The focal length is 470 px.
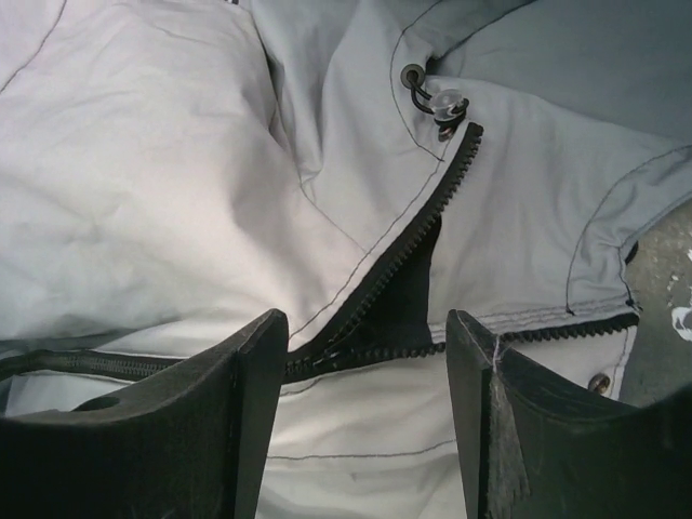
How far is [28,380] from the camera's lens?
12.57 inches

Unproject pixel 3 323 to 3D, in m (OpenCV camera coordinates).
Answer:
(-0.207, 0.039, 0.303)

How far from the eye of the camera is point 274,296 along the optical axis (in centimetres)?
17.8

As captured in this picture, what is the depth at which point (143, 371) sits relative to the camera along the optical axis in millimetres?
244

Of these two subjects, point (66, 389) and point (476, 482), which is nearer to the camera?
point (476, 482)

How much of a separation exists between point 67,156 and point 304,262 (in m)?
0.13

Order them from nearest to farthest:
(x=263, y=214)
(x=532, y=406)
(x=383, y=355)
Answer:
(x=532, y=406), (x=383, y=355), (x=263, y=214)

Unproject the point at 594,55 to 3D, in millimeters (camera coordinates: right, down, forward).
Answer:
(129, -106, 232)

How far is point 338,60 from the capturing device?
0.789 feet

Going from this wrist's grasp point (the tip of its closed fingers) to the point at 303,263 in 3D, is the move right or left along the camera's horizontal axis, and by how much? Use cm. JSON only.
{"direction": "left", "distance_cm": 2.2}

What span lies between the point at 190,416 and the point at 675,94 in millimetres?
257

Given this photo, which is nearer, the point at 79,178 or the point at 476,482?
the point at 476,482

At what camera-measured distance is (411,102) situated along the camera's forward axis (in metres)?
0.22

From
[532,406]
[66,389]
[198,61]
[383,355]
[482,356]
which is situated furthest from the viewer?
[66,389]

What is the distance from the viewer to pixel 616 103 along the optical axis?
22.1cm

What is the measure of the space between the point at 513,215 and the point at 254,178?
114 mm

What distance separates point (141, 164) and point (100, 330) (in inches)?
5.45

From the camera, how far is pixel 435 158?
205 millimetres

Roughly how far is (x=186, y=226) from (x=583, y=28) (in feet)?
0.73

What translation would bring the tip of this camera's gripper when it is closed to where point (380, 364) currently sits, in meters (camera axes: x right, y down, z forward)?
(0.007, 0.021, 0.029)

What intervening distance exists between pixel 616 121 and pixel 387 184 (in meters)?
0.12

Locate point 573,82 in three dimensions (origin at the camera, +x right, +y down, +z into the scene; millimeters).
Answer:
(116, -90, 229)

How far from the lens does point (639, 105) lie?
21.9 centimetres

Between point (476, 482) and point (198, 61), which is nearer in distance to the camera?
point (476, 482)

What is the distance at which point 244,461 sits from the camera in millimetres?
104

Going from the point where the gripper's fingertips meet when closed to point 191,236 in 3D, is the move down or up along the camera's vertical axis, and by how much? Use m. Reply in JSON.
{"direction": "up", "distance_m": 0.028}

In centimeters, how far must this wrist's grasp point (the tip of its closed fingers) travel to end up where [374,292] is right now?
2.8
